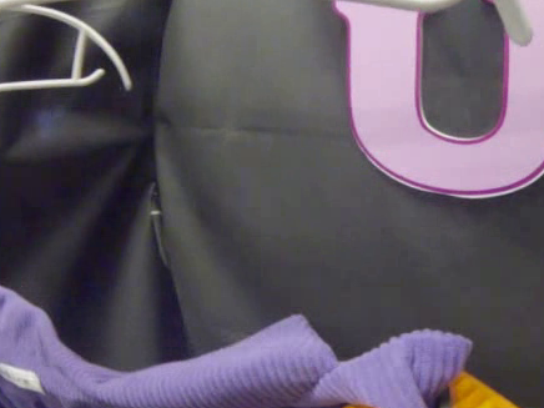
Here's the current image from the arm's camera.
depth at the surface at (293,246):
53.0cm.
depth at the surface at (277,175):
52.4cm.
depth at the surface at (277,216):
53.9cm.
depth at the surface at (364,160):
43.9cm.
